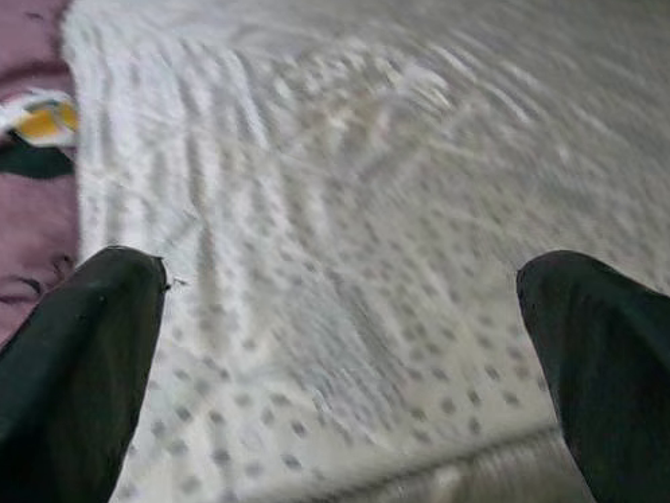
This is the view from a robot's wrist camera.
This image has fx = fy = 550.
Of point [277, 261] and point [474, 436], the camera is closer to point [474, 436].
Of point [456, 264] and point [314, 472], the camera is closer to point [314, 472].
Of point [521, 291] and point [280, 416], the camera is closer to point [521, 291].
The camera sees point [82, 160] at a depth of 432mm.
